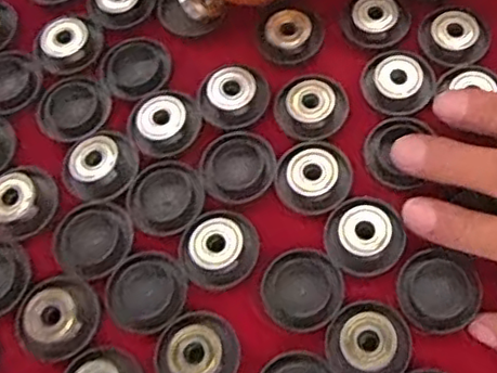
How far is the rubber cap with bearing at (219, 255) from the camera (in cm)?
27.9
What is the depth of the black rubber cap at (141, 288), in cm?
27.5
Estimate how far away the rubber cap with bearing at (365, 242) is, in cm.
27.8
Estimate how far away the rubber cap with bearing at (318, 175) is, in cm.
29.1
